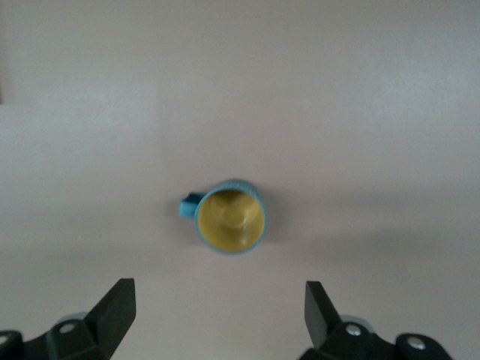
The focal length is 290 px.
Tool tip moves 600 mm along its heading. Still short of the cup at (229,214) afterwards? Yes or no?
no
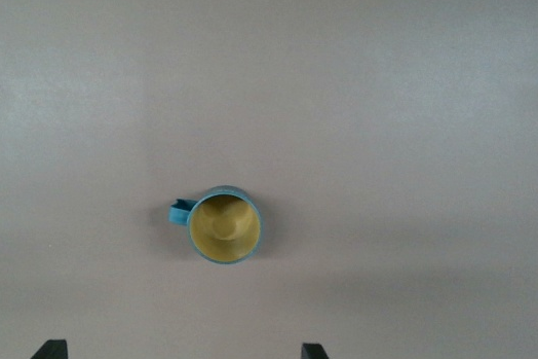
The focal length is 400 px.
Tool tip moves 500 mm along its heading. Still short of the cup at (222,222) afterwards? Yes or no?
no
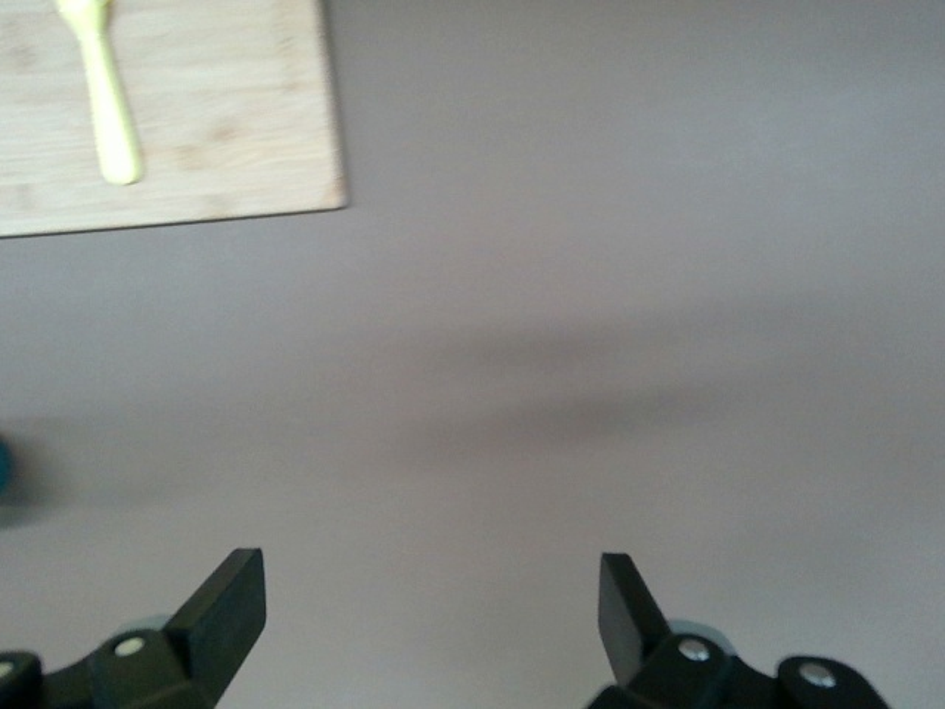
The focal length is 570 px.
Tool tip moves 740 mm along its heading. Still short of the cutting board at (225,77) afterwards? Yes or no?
no
